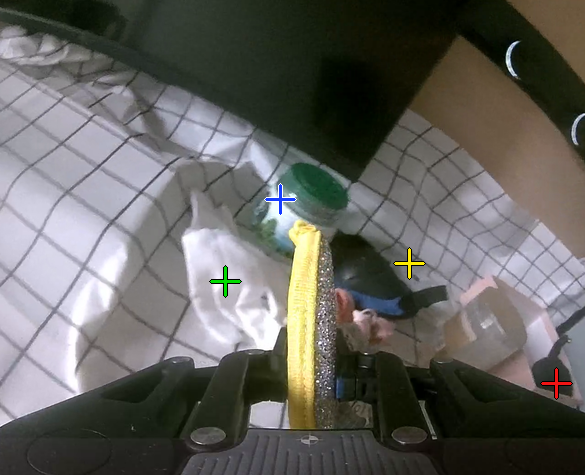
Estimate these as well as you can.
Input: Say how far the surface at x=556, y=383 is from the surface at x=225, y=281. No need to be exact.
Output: 47 centimeters
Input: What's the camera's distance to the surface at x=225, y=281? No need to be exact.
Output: 25 centimeters
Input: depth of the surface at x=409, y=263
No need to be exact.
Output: 44 centimeters
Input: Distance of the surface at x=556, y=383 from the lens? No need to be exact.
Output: 35 centimeters
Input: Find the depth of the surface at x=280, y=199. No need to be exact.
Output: 31 centimeters
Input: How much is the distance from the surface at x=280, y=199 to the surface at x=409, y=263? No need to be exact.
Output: 23 centimeters
